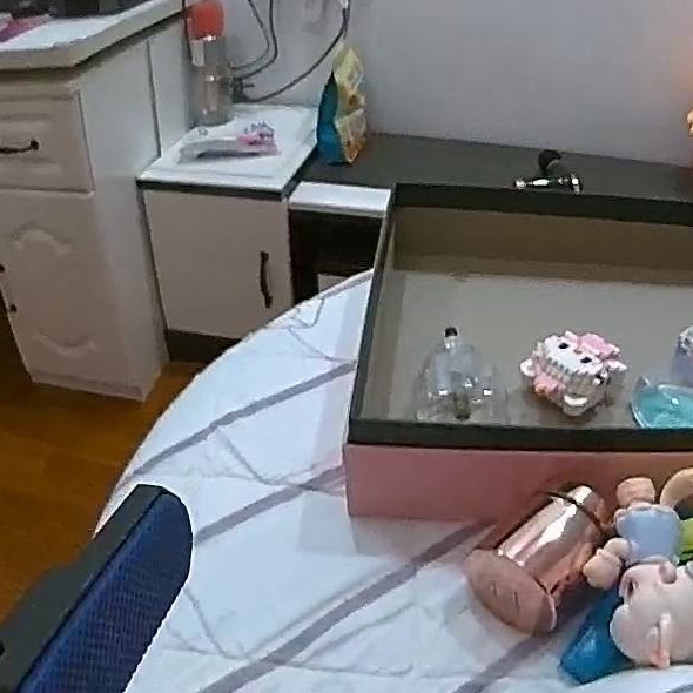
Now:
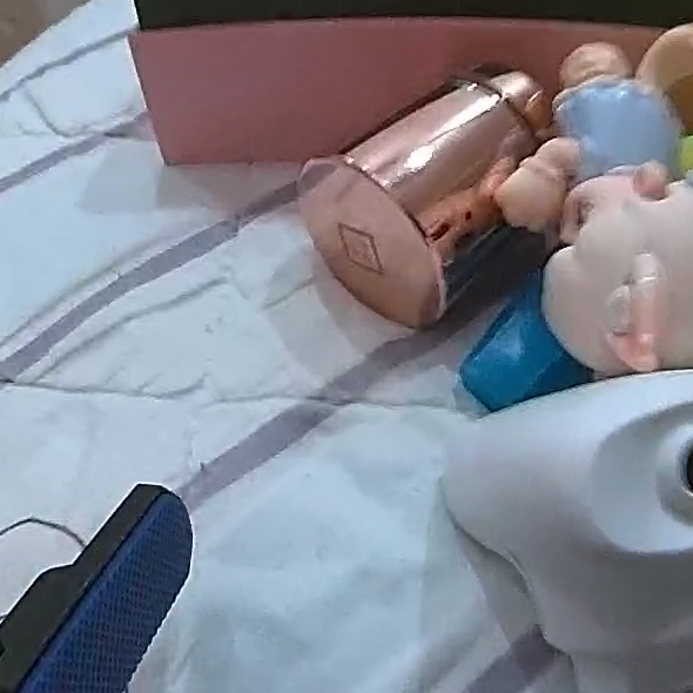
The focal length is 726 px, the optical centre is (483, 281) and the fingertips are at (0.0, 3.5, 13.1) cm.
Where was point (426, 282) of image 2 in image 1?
[540, 610]
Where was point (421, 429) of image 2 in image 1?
[542, 691]
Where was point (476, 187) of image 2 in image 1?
[570, 562]
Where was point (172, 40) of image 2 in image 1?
[369, 452]
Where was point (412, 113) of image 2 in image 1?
[532, 518]
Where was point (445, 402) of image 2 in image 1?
[553, 675]
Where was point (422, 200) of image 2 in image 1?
[541, 570]
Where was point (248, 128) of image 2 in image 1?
[413, 502]
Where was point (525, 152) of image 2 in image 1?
[597, 542]
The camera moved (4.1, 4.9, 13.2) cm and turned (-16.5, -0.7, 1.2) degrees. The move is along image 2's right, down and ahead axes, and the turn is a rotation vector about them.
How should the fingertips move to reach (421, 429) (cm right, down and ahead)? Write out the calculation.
Same point in image 1: (542, 691)
Lens distortion: too large to triangulate
Depth by eye ≈ 14.7 cm
Right of the camera = (x − centre x) × depth / focal length = (421 − 483) × 14.7 / 726 = -1.3 cm
Down from the camera = (y − centre y) × depth / focal length = (429 − 281) × 14.7 / 726 = 3.0 cm
Offset = (right, down, depth) − fingertips = (-1.3, 3.0, 14.7) − (0.0, 3.5, 13.1) = (-1.3, -0.5, 1.6) cm
Would closing now pinch that exact spot? no
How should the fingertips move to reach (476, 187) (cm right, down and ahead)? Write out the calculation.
Same point in image 1: (570, 562)
Lens distortion: too large to triangulate
Depth by eye ≈ 15.2 cm
Right of the camera = (x − centre x) × depth / focal length = (476 − 483) × 15.2 / 726 = -0.1 cm
Down from the camera = (y − centre y) × depth / focal length = (187 − 281) × 15.2 / 726 = -2.0 cm
Offset = (right, down, depth) − fingertips = (-0.1, -2.0, 15.2) − (0.0, 3.5, 13.1) = (-0.1, -5.5, 2.1) cm
Would closing now pinch that exact spot? no
